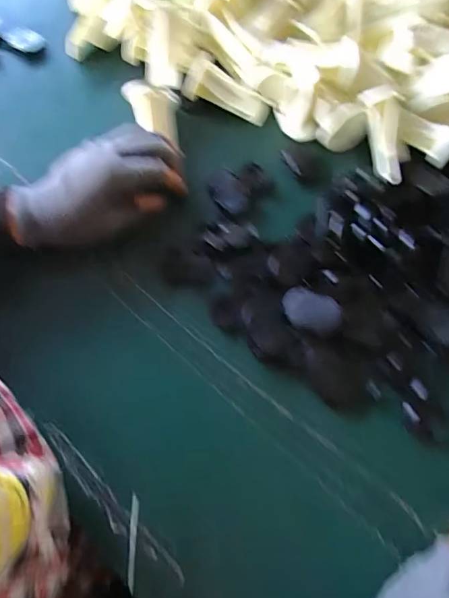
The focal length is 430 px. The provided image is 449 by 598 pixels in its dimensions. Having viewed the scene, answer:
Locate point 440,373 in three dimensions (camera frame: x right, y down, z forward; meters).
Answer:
(0.168, 0.056, 0.358)

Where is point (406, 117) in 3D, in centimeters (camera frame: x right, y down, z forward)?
(16.8, -17.1, 39.6)

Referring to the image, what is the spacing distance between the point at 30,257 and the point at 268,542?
28.8cm

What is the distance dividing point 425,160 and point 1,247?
0.380 metres

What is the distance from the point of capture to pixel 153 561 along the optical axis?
1.051 feet

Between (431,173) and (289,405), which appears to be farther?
(431,173)

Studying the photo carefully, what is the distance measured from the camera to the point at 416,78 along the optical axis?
393 mm

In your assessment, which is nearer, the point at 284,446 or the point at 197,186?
the point at 284,446

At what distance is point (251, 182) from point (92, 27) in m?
0.233

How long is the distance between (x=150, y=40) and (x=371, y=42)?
0.216m

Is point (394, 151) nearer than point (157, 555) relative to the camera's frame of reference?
No

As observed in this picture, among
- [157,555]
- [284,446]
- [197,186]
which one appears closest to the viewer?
[157,555]

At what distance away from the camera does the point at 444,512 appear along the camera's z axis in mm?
343

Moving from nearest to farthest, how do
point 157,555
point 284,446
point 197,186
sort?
1. point 157,555
2. point 284,446
3. point 197,186

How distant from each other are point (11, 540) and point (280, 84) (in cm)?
40.0

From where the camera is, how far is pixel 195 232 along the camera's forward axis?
389 mm

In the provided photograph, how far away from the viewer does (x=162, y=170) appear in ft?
1.145

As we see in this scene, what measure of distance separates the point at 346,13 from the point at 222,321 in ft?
1.097

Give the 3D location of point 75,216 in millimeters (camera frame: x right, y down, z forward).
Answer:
(-123, -69, 338)

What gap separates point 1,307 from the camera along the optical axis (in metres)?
0.359

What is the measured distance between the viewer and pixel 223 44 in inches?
16.16

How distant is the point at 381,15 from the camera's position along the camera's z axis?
382 millimetres

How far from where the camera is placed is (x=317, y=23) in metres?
0.422
